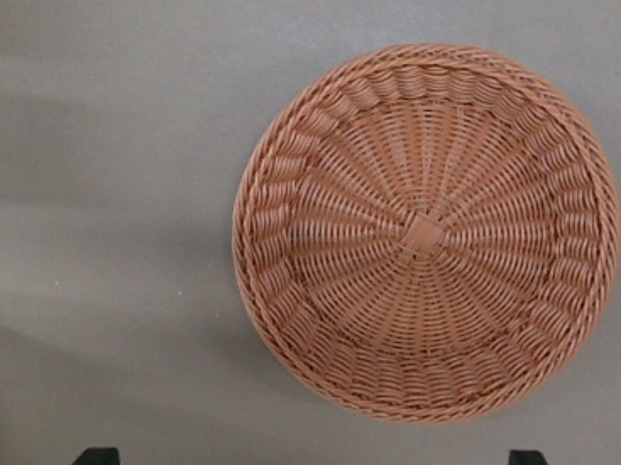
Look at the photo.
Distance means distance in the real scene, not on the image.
| spatial distance the point at (x=364, y=220) to the point at (x=271, y=340) | 0.12 meters |
| distance from camera to the point at (x=149, y=367) | 0.58 meters |
| depth to the point at (x=362, y=134) | 0.52 meters |
